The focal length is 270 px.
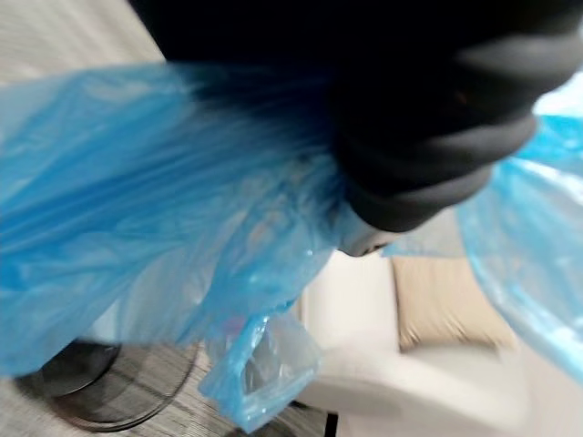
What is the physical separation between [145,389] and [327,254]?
0.81m

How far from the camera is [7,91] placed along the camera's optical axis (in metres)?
0.14

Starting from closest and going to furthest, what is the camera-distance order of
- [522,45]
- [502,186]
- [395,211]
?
[522,45]
[395,211]
[502,186]

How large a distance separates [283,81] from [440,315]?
1.00 meters

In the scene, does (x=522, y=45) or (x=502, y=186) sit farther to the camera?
(x=502, y=186)

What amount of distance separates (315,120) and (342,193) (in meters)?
0.02

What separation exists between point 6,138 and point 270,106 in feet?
0.45

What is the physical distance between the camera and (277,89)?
2.64 inches

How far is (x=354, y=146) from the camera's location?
6.1 centimetres

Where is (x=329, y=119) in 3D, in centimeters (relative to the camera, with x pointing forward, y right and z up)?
(6.6, 0.7, 2.5)

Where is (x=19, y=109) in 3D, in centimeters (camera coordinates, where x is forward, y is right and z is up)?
(12.0, -12.4, 5.1)

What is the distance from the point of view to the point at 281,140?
0.261 ft

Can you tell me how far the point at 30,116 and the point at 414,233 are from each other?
0.576 feet

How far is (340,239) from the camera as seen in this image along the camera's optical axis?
0.09 metres

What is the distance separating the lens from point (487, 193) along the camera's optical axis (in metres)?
0.11

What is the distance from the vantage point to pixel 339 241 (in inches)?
3.71

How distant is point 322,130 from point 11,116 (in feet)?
0.48

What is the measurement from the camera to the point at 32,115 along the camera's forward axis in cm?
11.8

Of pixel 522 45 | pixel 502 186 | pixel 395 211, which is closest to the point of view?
pixel 522 45

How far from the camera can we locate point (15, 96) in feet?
0.42

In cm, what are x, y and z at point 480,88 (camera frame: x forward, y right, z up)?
(4.2, 2.7, 2.1)

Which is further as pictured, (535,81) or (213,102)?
(213,102)

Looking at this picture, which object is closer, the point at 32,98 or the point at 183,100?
the point at 183,100
